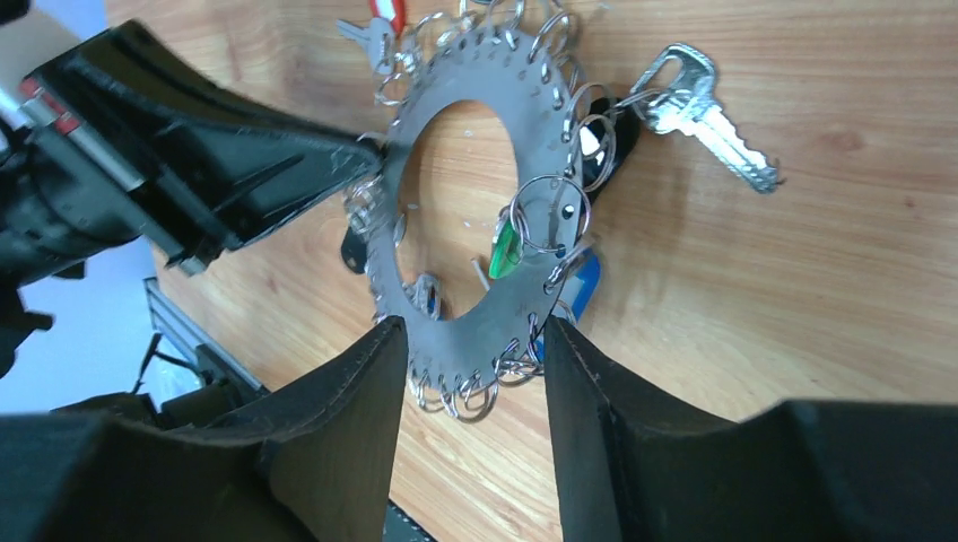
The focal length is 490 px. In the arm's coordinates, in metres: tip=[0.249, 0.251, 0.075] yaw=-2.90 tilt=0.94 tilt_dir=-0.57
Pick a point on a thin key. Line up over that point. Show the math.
Thin key: pixel (684, 110)
Going straight down, the gripper lands at: (516, 303)
Offset right in the image ~ 0.041 m
Offset up in the image ~ 0.064 m
Image right, in the arm's axes = (cos(yaw), sin(yaw)) = (cos(-2.90), sin(-2.90)) = (-0.971, -0.239)
Image up, in the arm's axes = (-sin(yaw), cos(yaw)) = (0.239, -0.971)
Move = offset right * image right + offset up * image up = 0.041 * (-0.971, -0.239) + 0.064 * (0.239, -0.971) = (-0.025, -0.072) m
New position = tip + move = (0.249, 0.251) + (-0.025, -0.072) = (0.224, 0.179) m
Length of the move = sqrt((-0.025)**2 + (-0.072)**2) = 0.076 m
Lined up to begin with (within 0.02 m)? 0.076 >= 0.02, so no
